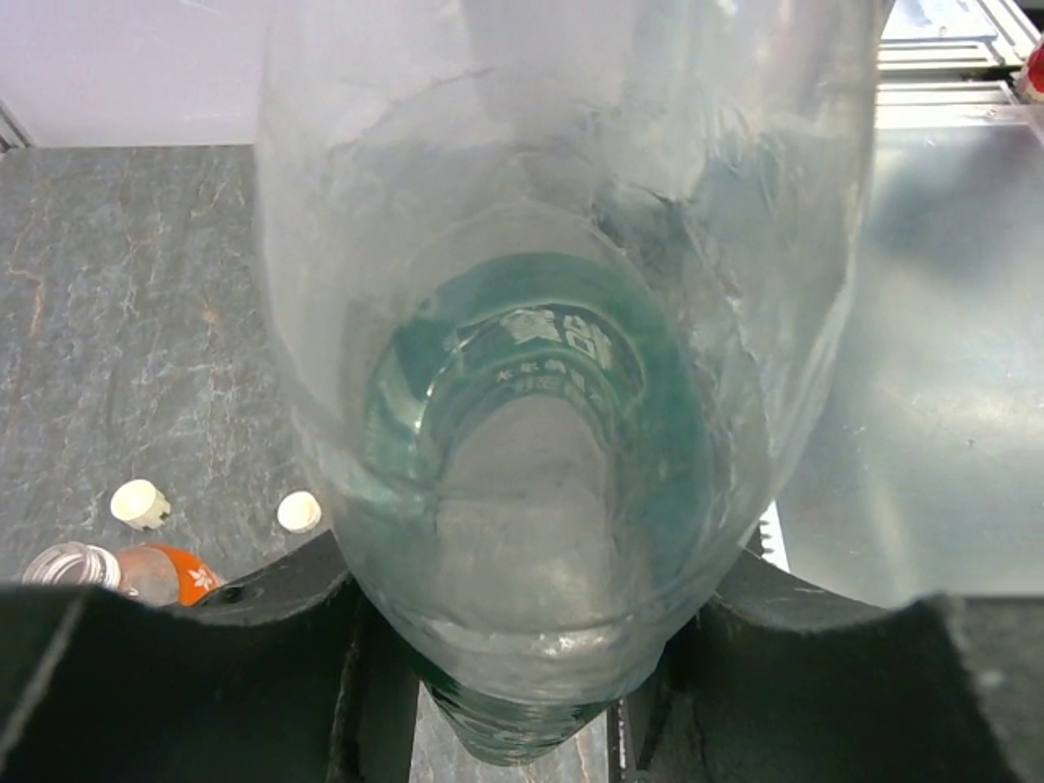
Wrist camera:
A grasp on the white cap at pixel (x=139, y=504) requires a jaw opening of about 0.04m.
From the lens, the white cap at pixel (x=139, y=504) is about 0.48m away.
